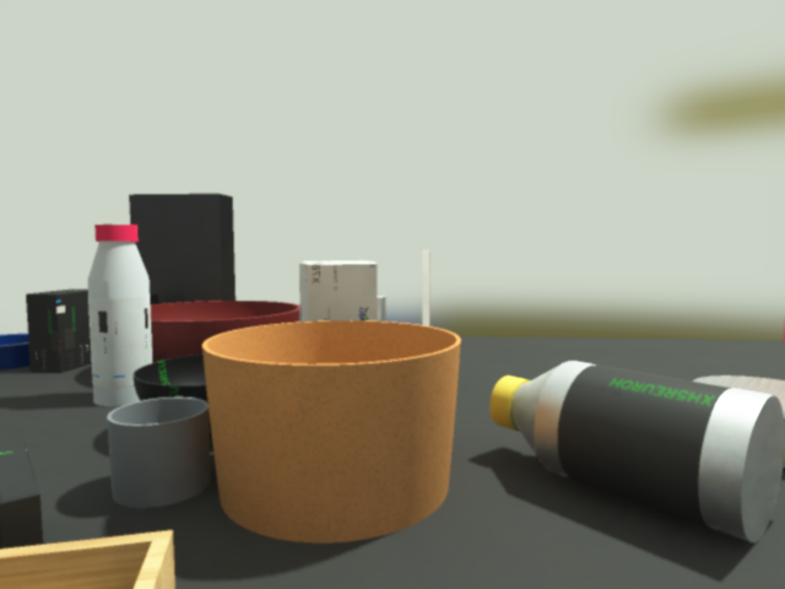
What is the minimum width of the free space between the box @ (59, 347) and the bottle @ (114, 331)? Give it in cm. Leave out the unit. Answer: 11.5
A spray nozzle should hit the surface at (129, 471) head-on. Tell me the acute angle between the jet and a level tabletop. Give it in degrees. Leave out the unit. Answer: 1
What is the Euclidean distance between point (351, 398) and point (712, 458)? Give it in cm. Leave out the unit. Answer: 14.4
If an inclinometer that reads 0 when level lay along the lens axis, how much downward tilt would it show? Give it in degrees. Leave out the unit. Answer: 5
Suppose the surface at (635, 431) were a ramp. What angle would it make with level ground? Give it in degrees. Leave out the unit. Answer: 68
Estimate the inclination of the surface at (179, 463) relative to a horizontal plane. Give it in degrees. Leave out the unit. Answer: 89
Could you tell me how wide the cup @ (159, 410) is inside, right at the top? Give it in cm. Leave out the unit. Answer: 4.4
